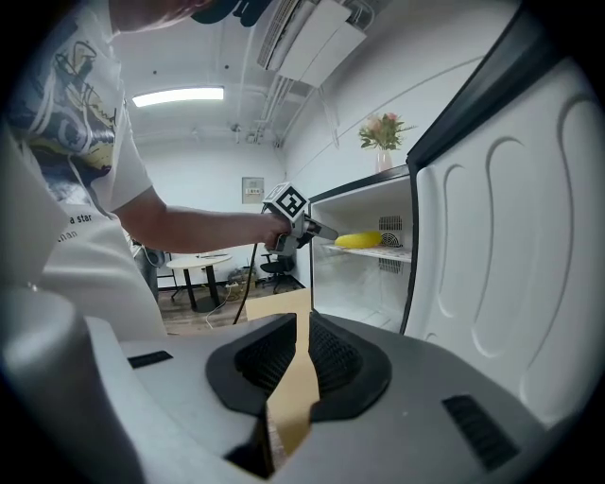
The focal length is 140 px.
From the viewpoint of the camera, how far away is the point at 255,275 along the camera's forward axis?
9.315 feet

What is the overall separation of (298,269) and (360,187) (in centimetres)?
254.0

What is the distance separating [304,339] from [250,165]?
316.1cm

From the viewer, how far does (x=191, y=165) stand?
2.159 metres

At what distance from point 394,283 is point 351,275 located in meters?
0.197

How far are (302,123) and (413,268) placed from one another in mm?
2761

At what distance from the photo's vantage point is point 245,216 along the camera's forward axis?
297 millimetres

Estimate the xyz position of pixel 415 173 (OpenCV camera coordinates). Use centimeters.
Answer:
(14.4, -8.9, 14.5)

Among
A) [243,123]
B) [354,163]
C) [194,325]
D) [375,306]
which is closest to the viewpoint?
[375,306]

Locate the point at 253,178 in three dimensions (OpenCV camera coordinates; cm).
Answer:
(-103.7, -134.5, 274.1)

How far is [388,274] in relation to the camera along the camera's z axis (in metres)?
0.464

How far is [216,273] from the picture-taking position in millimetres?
2578

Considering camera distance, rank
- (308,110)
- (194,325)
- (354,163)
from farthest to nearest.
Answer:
(308,110) → (194,325) → (354,163)

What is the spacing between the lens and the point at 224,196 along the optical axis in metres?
2.533

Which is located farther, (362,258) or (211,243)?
(362,258)

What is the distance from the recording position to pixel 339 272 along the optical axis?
58.2 cm

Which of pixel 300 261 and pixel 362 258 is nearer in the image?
pixel 362 258

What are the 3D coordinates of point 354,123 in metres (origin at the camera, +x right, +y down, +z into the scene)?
(0.496, -1.175, 1.121)

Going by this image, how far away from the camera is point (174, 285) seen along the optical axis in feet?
7.260

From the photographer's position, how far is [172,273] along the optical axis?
2.182 m

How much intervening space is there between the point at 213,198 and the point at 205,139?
4.254ft

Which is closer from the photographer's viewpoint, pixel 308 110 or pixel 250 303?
pixel 250 303

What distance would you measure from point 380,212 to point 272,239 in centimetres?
39.9
